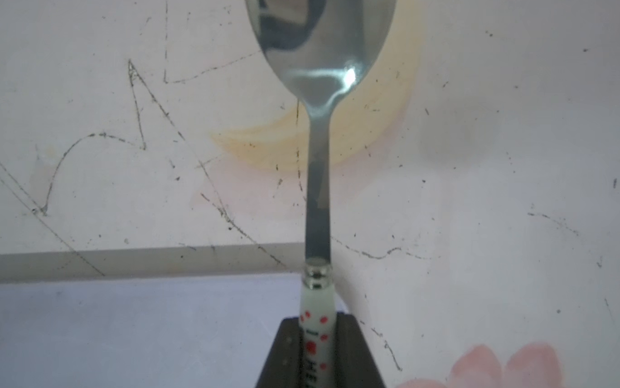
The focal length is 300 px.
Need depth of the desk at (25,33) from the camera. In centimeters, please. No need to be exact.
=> 18 cm
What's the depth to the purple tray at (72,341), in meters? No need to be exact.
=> 0.19 m
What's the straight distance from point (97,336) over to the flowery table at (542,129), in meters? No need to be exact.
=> 0.29 m
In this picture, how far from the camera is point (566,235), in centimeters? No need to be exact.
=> 18 cm
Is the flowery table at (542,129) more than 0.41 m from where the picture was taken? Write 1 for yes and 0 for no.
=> 0
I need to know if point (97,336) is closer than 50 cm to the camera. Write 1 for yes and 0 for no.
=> 1
